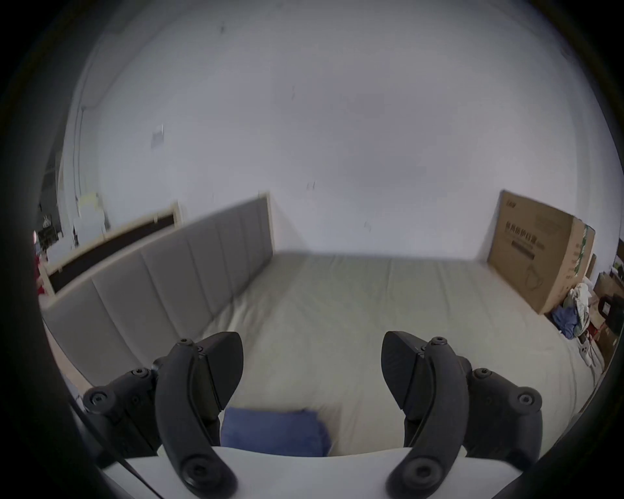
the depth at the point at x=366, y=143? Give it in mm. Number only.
861
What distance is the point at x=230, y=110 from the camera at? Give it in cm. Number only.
91
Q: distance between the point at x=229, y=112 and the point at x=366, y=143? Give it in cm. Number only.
91
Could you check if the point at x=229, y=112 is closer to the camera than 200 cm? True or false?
True
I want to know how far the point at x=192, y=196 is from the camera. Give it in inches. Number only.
48
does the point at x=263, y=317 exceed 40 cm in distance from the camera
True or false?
True
